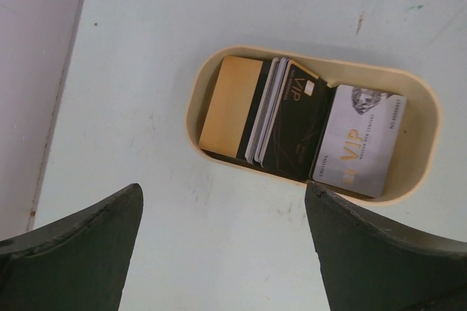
Question: After turning the picture upside down, would the whitish VIP card at column 351, row 164 end up nearer the top edge than the black VIP card at column 304, row 102?
Answer: yes

Question: If detections are sorted by top-left-origin y in ascending order, which comes first, the black VIP card at column 304, row 102 or the whitish VIP card at column 351, row 164?
Answer: the black VIP card

